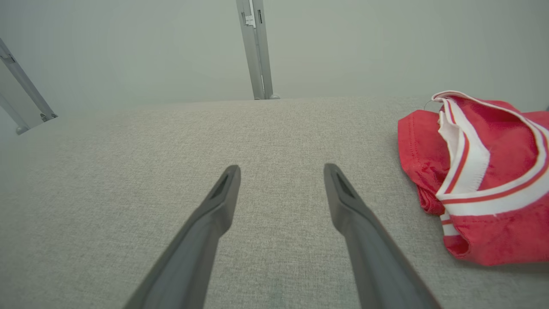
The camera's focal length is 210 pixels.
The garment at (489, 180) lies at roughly 15.4cm from the camera.
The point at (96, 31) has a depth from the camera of 70.0cm.
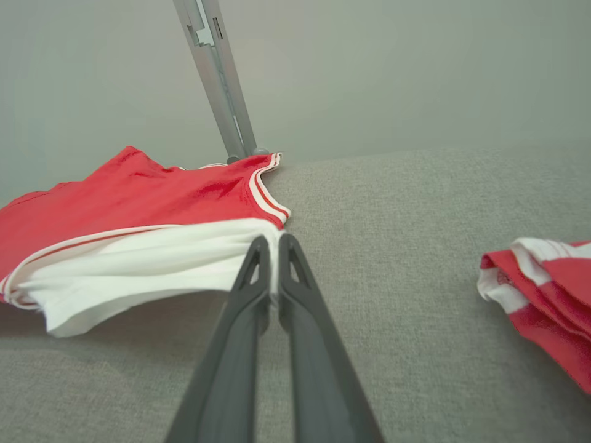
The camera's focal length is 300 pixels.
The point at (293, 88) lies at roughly 59.9cm from the camera.
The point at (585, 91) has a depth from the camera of 54.4cm.
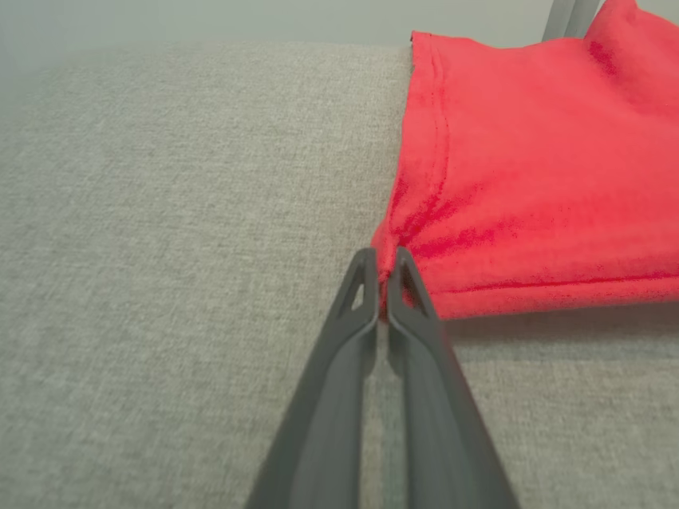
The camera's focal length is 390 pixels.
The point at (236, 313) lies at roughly 13.0cm from the camera.
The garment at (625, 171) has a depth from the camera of 14.3cm.
